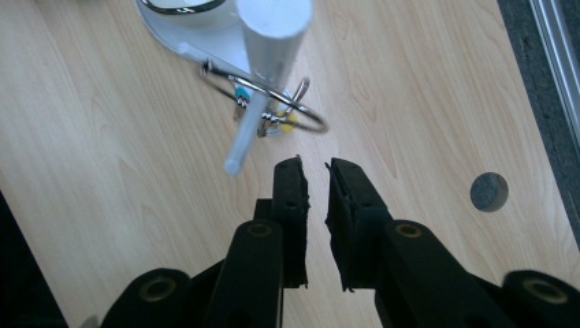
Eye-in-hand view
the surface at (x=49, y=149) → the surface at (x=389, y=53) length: 38.6 centimetres.
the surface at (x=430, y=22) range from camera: 34.0 centimetres.
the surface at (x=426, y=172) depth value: 35.2 centimetres.
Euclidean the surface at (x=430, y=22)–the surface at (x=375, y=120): 13.0 centimetres.
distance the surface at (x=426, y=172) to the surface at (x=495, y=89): 13.1 centimetres.
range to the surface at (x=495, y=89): 35.2 centimetres.
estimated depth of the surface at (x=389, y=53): 33.8 centimetres.
